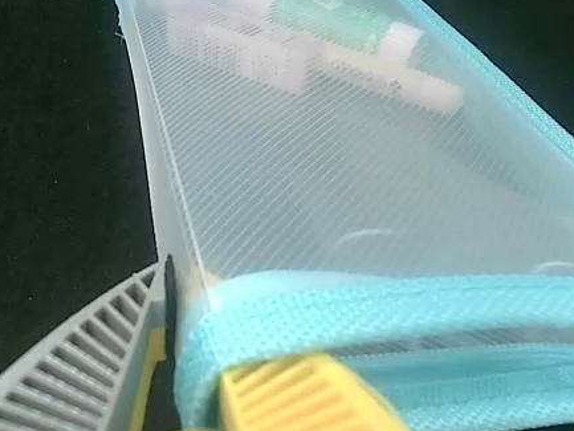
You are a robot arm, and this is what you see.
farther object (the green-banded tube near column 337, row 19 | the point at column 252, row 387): green-banded tube near column 337, row 19
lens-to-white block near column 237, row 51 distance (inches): 9.9
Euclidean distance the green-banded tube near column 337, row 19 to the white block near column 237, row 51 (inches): 2.0
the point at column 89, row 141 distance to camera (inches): 9.8
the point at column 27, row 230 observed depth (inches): 9.3
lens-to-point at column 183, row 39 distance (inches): 9.7
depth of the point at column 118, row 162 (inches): 9.8
